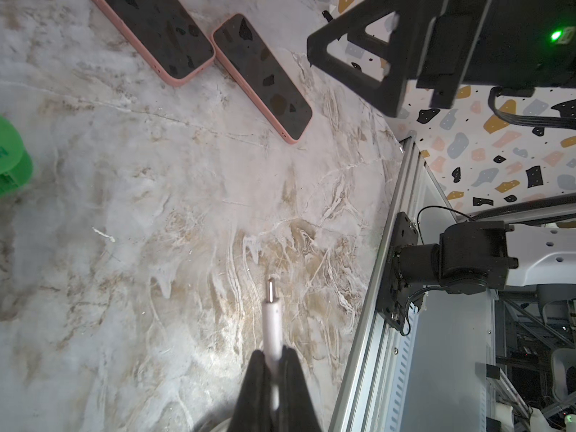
1. Verify: point column 494, row 300 has smaller depth from the camera than point column 104, row 76. True or false?
False
2. Which is the closer of the two, point column 363, row 138 or point column 370, row 279?
Point column 370, row 279
3. Measure how far point column 370, row 279 and point column 494, row 300 are from each other.
67.4cm
4. What depth would a depth sensor at the camera report for point column 238, row 272?
24.3cm
5. Would point column 86, row 331 be farther from the viewpoint than point column 289, row 188? True or false?
False
6. Estimate how far point column 86, row 331 lies from point column 238, row 272 in the physical scene.
12.4cm
